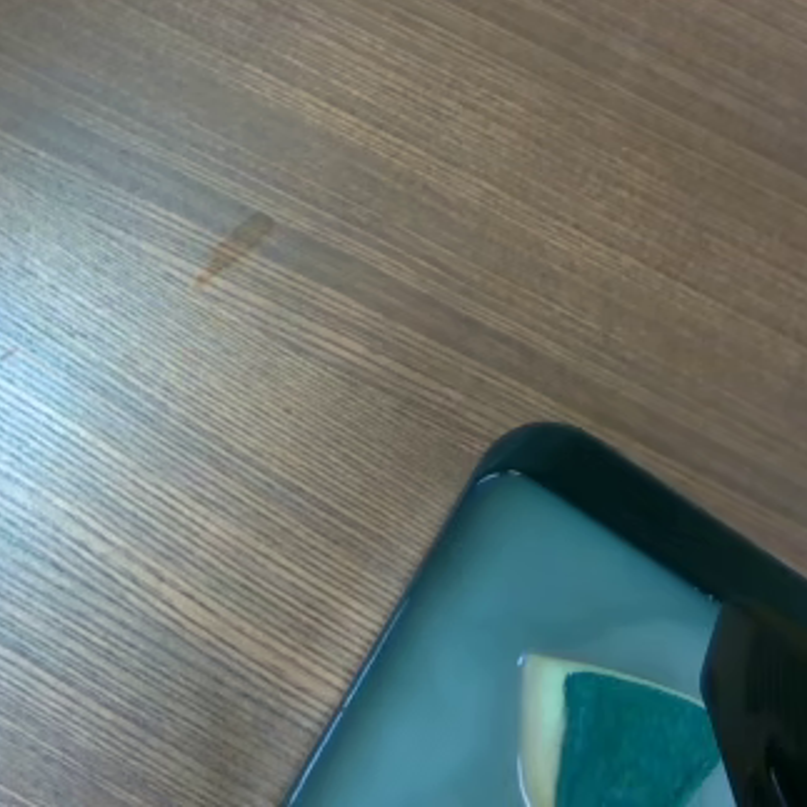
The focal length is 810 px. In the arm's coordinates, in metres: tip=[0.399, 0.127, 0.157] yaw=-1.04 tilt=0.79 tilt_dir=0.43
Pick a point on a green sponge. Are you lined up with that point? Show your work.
Green sponge: pixel (615, 748)
Going straight down, the gripper lands at: (247, 639)
Gap right in the picture ≈ 0.102 m
Gap up in the picture ≈ -0.029 m
Picture right, in the arm's axes = (cos(yaw), sin(yaw)) = (cos(-1.04), sin(-1.04)) = (0.506, -0.862)
Picture up, in the arm's axes = (-sin(yaw), cos(yaw)) = (0.862, 0.506)
Move = gap right × picture right + gap up × picture up = 0.102 × (0.506, -0.862) + (-0.029) × (0.862, 0.506) = (0.027, -0.103) m
New position = tip + move = (0.399, 0.127) + (0.027, -0.103) = (0.426, 0.024) m
Distance to move = √(0.027² + (-0.103)²) = 0.106 m
Lined up (within 0.02 m)? 0.106 ≥ 0.02, so no
